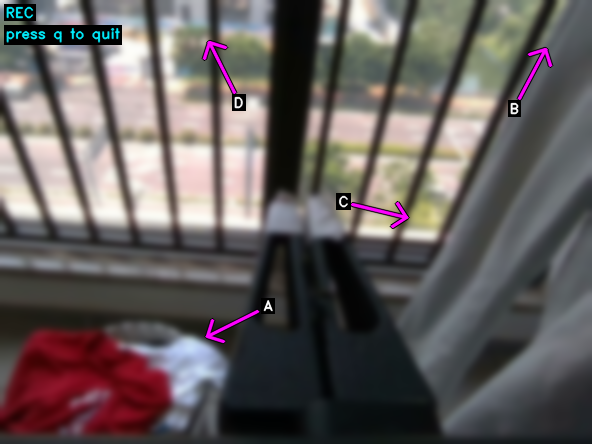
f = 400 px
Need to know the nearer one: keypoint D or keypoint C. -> Keypoint D.
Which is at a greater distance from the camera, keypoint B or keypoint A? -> Keypoint A.
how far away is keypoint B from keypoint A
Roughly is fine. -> 47 inches.
